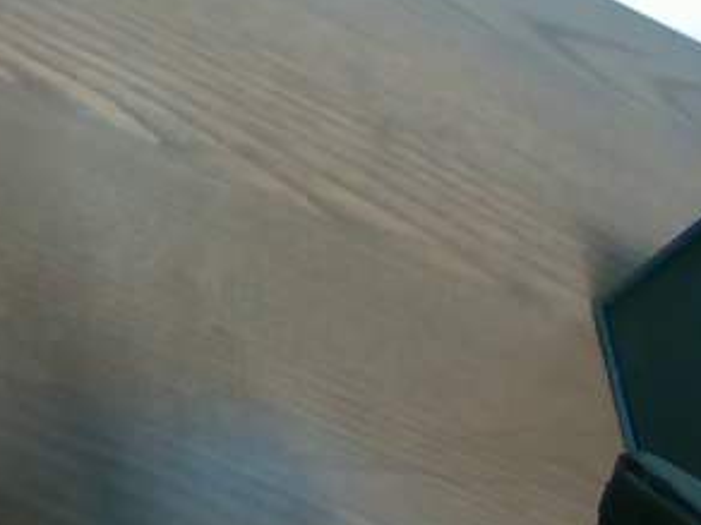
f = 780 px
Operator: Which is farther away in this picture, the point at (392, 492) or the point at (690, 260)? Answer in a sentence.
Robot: The point at (690, 260) sits farther back.
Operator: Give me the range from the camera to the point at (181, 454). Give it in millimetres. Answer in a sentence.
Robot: The camera is 235 millimetres from the point at (181, 454).
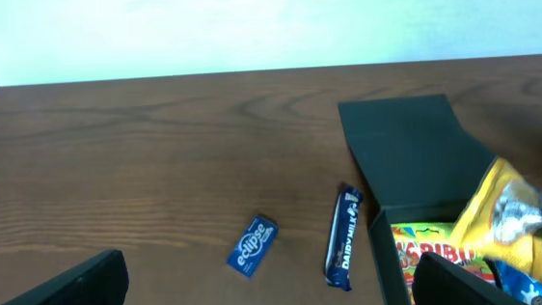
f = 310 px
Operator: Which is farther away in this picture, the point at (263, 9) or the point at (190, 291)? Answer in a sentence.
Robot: The point at (263, 9) sits farther back.
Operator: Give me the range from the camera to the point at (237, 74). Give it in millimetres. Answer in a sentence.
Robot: The camera is 638 millimetres from the point at (237, 74).
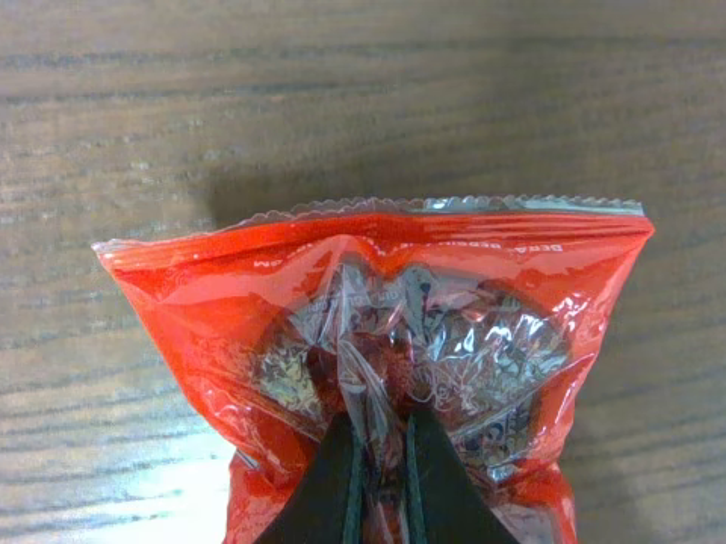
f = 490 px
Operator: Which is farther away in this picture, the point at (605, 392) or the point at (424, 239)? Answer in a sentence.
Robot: The point at (605, 392) sits farther back.
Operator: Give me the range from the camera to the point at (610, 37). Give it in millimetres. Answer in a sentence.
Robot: The camera is 129 millimetres from the point at (610, 37).
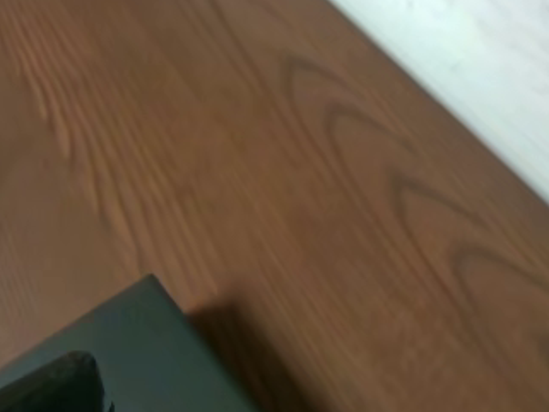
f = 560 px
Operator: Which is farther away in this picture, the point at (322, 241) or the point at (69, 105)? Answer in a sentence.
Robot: The point at (69, 105) sits farther back.
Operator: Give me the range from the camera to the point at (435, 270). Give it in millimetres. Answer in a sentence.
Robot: The camera is 477 millimetres from the point at (435, 270).
